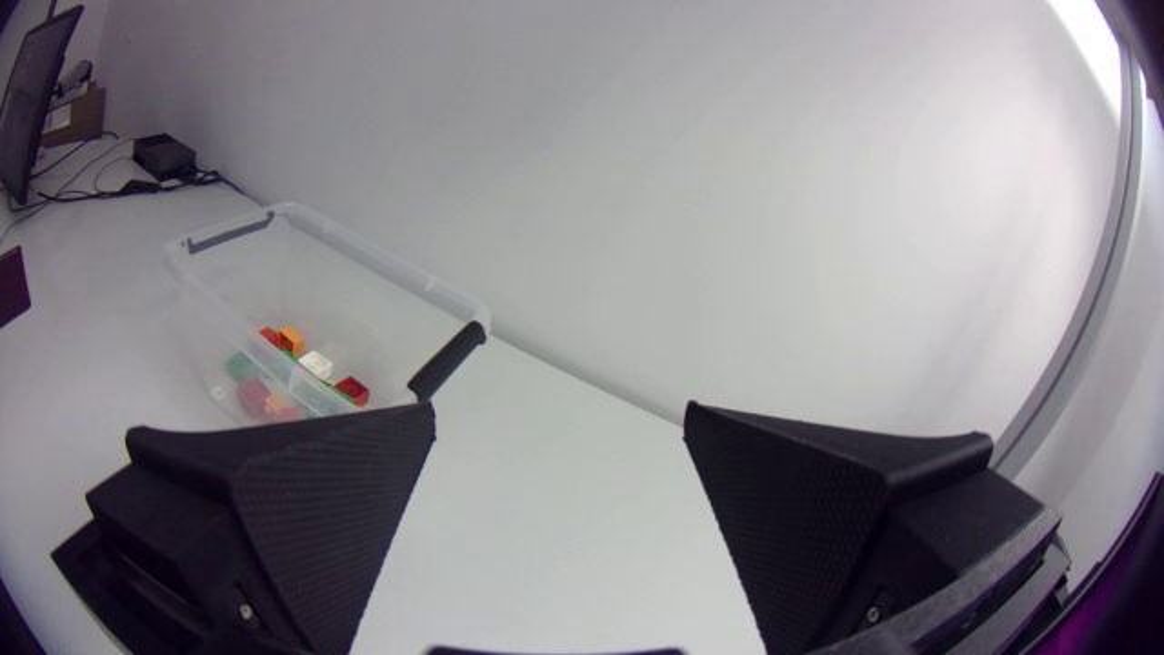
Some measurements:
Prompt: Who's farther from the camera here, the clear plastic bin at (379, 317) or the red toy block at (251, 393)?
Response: The clear plastic bin.

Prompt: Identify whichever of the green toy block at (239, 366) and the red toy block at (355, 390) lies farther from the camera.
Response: The red toy block.

